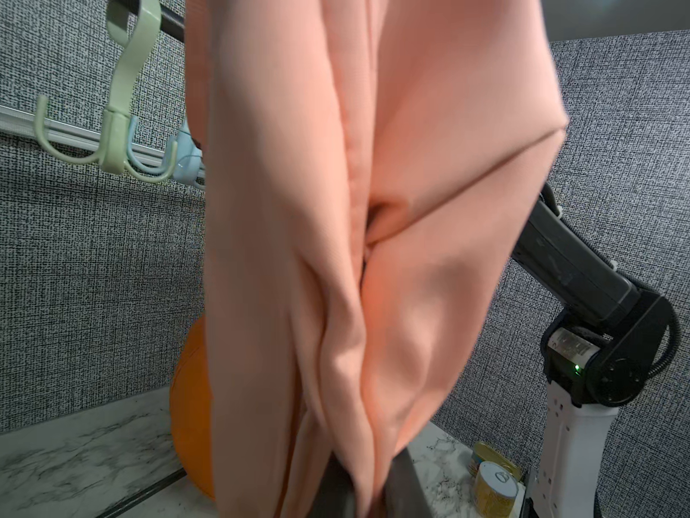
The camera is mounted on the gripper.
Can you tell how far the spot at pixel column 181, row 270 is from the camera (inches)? approximately 26.5 in
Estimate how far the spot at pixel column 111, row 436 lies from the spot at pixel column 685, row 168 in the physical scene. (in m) approximately 1.149 m
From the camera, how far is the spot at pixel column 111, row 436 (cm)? approximately 52.1 cm
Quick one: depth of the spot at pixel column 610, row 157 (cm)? approximately 58.5 cm
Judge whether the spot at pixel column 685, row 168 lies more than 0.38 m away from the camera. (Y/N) Y
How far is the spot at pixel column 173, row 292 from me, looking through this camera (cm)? approximately 67.2 cm
